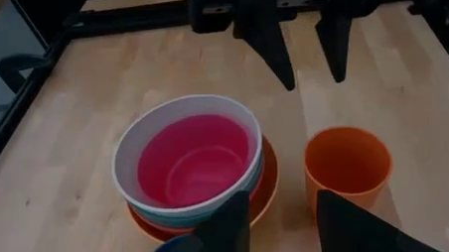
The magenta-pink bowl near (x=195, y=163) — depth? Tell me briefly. The depth is 0.385m.
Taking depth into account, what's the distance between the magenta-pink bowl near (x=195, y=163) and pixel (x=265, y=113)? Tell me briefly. Best guess: 0.156m.
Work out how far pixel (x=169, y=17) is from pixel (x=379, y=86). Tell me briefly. My estimate is 0.464m.
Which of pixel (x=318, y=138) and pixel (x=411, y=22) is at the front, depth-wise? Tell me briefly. Pixel (x=318, y=138) is closest.
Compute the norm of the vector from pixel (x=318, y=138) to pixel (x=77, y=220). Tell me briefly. About 0.321m, straight-line.
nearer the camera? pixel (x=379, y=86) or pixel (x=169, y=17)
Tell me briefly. That's pixel (x=379, y=86).
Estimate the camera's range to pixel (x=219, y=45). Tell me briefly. 0.639m or so.
